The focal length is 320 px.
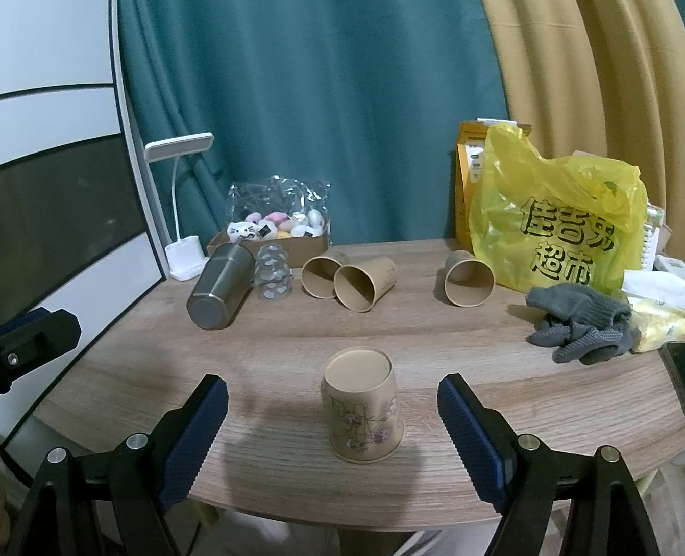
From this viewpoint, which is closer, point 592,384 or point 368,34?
point 592,384

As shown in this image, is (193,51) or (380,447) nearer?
(380,447)

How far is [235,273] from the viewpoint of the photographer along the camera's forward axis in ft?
1.64

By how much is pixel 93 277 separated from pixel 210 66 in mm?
513

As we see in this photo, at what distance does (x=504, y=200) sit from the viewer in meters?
0.45

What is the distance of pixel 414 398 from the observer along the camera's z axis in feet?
0.99

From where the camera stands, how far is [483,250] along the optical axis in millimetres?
494

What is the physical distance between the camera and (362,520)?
7.42 inches

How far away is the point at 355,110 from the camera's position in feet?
1.94

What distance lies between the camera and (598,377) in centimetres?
25.3

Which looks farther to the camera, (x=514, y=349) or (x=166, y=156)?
(x=166, y=156)

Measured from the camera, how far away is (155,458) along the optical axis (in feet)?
0.20

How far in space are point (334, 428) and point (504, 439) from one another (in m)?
0.19

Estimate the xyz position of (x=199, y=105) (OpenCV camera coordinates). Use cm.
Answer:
(-32.6, -40.3, 59.1)

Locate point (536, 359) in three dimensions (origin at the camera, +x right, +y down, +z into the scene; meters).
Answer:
(0.229, 0.093, 0.309)

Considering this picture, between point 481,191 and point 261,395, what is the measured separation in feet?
1.48

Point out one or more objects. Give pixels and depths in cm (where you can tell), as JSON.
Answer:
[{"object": "white lamp", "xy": [183, 253], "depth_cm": 68.3}, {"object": "clear cup", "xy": [273, 274]}, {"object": "steel tumbler", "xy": [219, 286], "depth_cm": 45.6}, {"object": "yellow bag", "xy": [556, 212], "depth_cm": 40.3}, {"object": "printed paper cup", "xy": [363, 408], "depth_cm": 21.8}]

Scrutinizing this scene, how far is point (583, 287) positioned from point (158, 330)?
0.66 m
